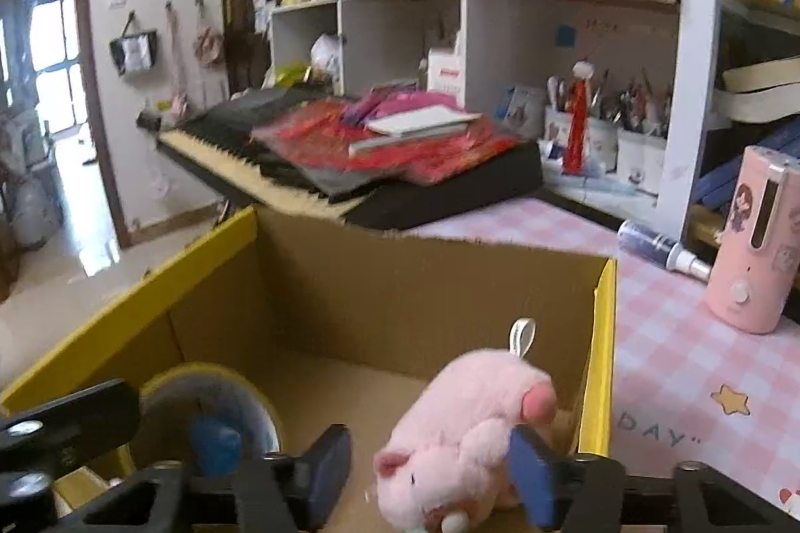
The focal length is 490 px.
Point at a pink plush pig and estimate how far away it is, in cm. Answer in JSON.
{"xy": [442, 479], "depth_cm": 21.9}
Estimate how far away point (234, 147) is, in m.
0.84
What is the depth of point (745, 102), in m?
0.42
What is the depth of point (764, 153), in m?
0.35
